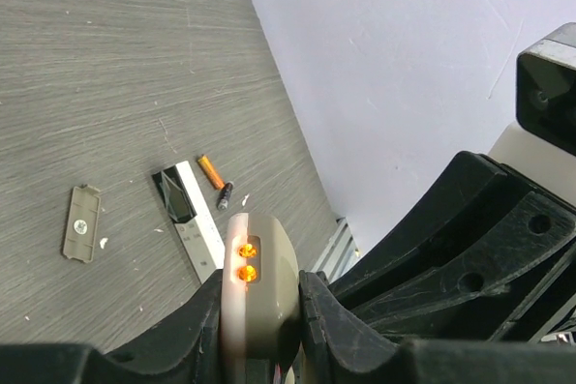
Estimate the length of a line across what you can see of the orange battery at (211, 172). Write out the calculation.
True size ≈ 4.2 cm
Edges: (200, 156), (221, 188)
Apparent size = √((221 - 200)² + (188 - 156)²) = 38 px
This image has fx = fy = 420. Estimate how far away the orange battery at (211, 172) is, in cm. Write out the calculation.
Depth = focal length · true size / apparent size = 420 · 4.2 / 38 = 46.4 cm
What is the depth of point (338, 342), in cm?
8.2
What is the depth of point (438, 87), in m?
0.69
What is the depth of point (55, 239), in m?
0.29
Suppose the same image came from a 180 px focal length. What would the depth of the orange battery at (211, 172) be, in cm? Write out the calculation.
Depth = focal length · true size / apparent size = 180 · 4.2 / 38 = 19.9 cm
